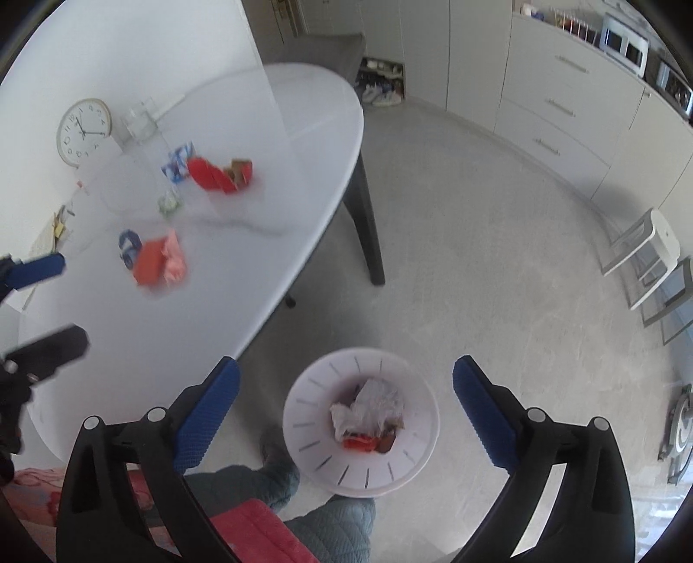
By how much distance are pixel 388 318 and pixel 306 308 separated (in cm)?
32.2

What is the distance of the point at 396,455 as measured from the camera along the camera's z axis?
44.3 centimetres

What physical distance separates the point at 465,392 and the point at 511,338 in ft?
3.24

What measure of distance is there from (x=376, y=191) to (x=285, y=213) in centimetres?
109.8

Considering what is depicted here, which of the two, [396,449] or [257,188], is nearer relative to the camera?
[257,188]

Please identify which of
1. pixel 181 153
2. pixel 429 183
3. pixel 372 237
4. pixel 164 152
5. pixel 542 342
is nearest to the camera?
pixel 181 153

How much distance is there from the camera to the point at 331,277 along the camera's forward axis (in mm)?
1095

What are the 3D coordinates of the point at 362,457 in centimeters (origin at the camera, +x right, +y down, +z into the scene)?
(3.6, 37.6, 49.6)

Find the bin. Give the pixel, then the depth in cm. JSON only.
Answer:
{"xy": [415, 472], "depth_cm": 32.2}

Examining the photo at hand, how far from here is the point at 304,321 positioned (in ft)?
3.36

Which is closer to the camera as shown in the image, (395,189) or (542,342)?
(542,342)

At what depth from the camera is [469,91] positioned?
4.164ft

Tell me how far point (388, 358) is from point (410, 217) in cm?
90.1

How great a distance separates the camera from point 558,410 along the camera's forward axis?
701 millimetres

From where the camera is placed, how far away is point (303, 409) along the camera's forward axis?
451mm

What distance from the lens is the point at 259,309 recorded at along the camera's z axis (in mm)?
237

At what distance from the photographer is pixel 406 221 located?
1.17m

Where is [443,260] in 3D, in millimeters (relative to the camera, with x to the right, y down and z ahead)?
(406, -103, 1061)
